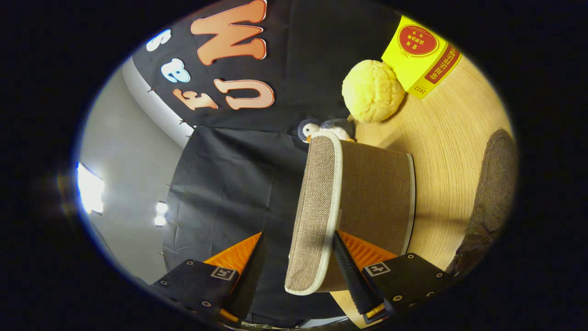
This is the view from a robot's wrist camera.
Relative to the camera, the small penguin toy @ x=326, y=125 sits at a depth of 0.489 metres.
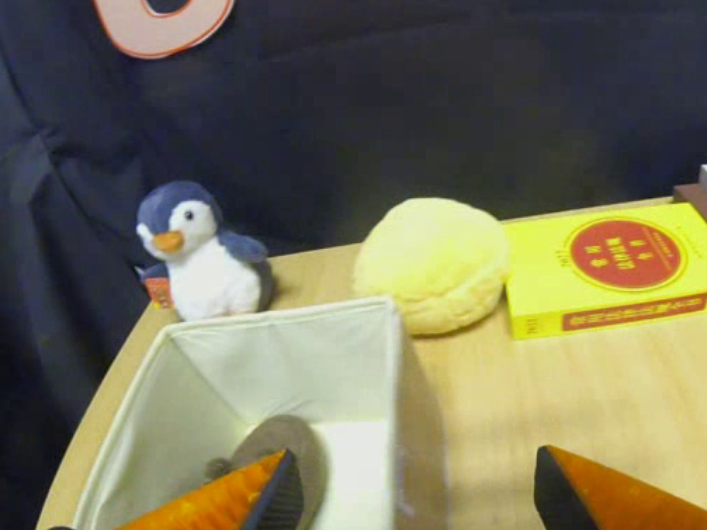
Relative to the camera, the point at x=194, y=381 sits at a depth of 0.355 metres.
